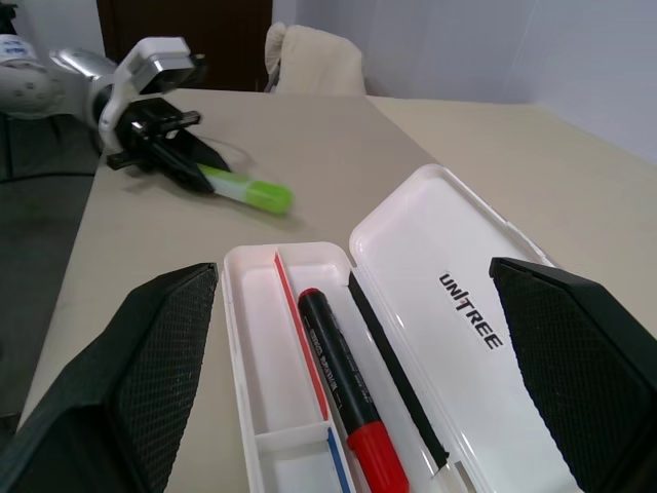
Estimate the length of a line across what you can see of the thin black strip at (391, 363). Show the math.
Real span ~ 13.2 cm
Edges: (349, 281), (444, 465)
Apparent span = sqrt((444 - 349)**2 + (465 - 281)**2) = 207 px
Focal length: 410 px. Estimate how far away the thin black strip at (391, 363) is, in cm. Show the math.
Distance = focal length * real span / apparent span = 410 * 13.2 / 207 = 26.1 cm
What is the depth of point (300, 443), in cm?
20.4
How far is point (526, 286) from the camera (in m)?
0.09
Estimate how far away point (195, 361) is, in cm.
8.6
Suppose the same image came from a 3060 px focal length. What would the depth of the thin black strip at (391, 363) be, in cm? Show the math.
Distance = focal length * real span / apparent span = 3060 * 13.2 / 207 = 195.1 cm
